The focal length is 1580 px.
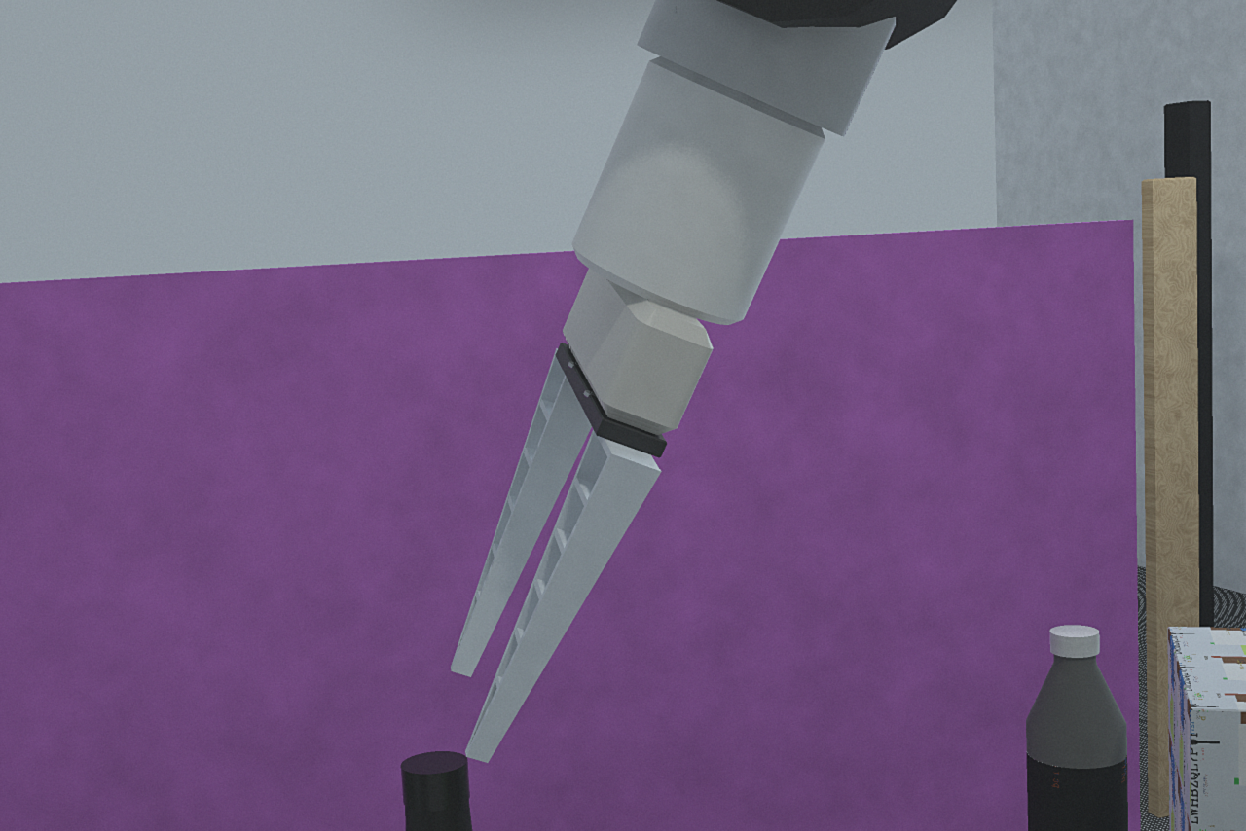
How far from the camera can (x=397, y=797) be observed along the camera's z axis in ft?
3.873

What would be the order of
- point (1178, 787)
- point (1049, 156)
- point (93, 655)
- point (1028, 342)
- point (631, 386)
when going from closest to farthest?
point (631, 386) < point (1178, 787) < point (93, 655) < point (1028, 342) < point (1049, 156)

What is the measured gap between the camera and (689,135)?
0.491m

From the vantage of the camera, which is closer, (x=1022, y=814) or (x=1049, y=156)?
(x=1022, y=814)

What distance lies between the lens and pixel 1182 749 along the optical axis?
2.726 ft

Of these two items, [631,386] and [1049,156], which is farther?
[1049,156]

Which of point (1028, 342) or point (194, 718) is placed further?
point (1028, 342)

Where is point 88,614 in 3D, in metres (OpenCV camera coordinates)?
(-0.374, 0.139, 1.101)

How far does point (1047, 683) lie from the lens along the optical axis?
99.7 centimetres

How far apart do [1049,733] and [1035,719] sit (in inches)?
0.62

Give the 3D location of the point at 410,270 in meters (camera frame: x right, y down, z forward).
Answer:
(-0.154, -0.105, 1.143)

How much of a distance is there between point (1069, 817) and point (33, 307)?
75.7 centimetres

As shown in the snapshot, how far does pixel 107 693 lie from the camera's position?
1110 millimetres

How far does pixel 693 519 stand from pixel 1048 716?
13.33 inches

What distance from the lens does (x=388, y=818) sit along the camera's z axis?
1.180 meters

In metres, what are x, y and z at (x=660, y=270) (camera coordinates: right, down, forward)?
(0.012, -0.046, 0.499)

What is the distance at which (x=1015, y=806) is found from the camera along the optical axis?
134.2cm

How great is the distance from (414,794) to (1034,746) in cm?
46.4

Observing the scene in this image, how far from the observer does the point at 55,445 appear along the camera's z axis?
108.3 cm

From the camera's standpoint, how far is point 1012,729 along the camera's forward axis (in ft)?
4.373

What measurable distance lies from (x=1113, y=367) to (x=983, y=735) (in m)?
0.328

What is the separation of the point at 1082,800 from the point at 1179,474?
2.372 metres

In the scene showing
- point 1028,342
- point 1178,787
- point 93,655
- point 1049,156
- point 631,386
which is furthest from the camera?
point 1049,156
